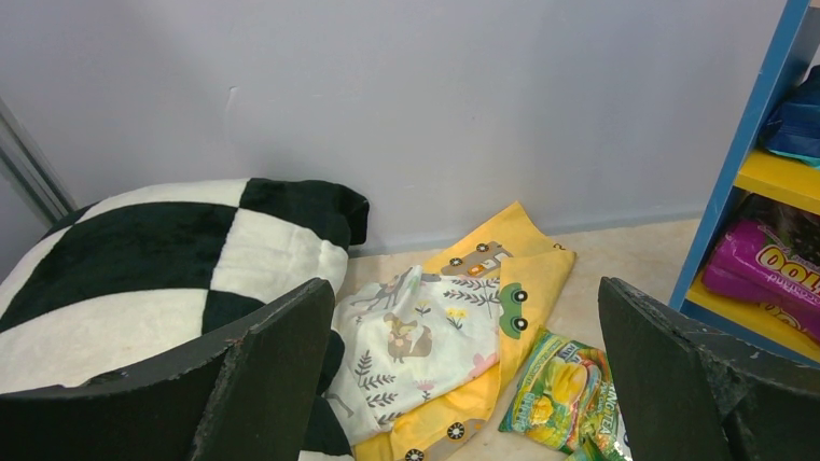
(1) Would the right arm have the shorter reach to the pillow at pixel 169,257, if arms stood at the photo's left and right edges?
Solution: No
(2) Dragging the pillow at pixel 169,257 to the right in the image: toward the centre or away from the centre?
Solution: Toward the centre
